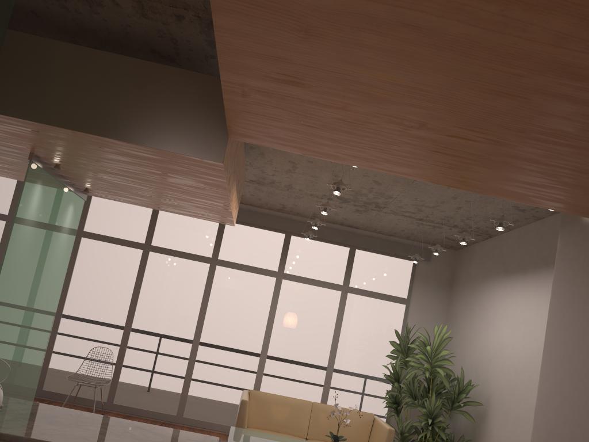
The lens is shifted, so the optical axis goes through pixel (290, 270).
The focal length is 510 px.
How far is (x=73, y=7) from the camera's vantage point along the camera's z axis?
3295mm

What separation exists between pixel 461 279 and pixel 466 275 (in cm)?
17

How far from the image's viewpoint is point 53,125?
328 cm

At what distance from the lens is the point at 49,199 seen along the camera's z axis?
14.9ft

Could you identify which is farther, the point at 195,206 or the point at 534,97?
the point at 195,206

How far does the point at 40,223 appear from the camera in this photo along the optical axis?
4.45m

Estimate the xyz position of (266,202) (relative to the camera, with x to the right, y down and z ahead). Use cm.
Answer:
(-35, -98, 740)

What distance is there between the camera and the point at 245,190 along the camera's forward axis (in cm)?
693

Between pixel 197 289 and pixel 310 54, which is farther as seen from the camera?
pixel 197 289

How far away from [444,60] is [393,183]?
346 centimetres

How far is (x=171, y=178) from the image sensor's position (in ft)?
13.1

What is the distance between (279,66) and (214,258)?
18.1ft

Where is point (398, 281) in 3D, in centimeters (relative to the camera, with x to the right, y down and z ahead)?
(166, 18, 785)

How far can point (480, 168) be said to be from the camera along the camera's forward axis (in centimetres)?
301

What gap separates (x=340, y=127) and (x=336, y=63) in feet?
2.14

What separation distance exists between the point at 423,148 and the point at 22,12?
2.88 metres

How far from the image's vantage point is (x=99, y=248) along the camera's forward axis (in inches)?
298

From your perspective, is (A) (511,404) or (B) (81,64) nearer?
(B) (81,64)

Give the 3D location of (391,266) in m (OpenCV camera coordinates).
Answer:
(1.56, -0.06, 7.86)

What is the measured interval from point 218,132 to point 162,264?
4.57 metres

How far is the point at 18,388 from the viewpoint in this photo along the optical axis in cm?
470

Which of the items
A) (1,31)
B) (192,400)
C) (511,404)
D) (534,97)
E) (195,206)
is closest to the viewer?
(534,97)

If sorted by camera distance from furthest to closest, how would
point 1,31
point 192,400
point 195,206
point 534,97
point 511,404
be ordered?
point 192,400 > point 511,404 > point 195,206 > point 1,31 > point 534,97
